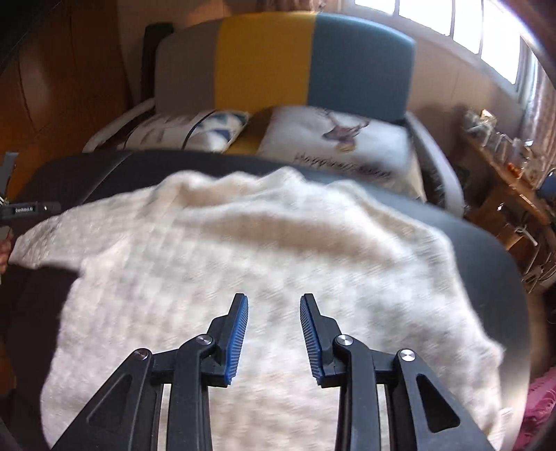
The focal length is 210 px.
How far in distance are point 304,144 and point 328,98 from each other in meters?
0.258

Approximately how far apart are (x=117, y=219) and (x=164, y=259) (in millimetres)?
130

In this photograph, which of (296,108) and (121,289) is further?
(296,108)

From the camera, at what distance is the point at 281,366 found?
0.557 feet

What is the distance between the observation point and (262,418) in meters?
0.140

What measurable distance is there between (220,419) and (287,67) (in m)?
0.891

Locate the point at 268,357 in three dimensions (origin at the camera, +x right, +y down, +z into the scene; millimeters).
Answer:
(-3, 106, 175)

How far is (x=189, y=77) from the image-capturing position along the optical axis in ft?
2.186

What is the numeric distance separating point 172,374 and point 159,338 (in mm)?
137

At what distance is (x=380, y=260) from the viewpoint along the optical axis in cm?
22.1

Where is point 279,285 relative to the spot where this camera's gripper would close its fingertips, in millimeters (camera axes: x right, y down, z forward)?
(6, 8, 86)

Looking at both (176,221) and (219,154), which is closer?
(176,221)

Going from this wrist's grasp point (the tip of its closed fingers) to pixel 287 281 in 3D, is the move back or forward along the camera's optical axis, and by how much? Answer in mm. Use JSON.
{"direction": "forward", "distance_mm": 89}

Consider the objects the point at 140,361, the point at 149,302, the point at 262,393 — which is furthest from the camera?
the point at 149,302

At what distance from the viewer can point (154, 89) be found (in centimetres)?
72.7

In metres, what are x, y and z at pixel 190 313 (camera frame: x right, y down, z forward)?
(-0.080, 0.071, 0.193)

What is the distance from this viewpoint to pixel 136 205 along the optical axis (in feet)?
0.918

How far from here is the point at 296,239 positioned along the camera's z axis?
0.238 metres

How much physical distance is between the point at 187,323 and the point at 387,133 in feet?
2.297

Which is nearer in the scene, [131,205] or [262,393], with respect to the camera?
[262,393]

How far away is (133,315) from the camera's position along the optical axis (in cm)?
18.6

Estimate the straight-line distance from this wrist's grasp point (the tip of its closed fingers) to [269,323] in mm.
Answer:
76

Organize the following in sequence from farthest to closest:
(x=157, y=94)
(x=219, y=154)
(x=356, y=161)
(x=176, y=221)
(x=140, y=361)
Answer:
(x=157, y=94), (x=356, y=161), (x=219, y=154), (x=176, y=221), (x=140, y=361)

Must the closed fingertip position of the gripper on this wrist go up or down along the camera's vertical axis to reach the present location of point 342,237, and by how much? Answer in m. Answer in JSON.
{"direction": "up", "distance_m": 0.042}

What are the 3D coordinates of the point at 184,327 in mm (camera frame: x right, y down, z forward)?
(-84, 83, 183)

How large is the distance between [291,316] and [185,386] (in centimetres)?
15.1

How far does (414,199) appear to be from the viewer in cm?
31.8
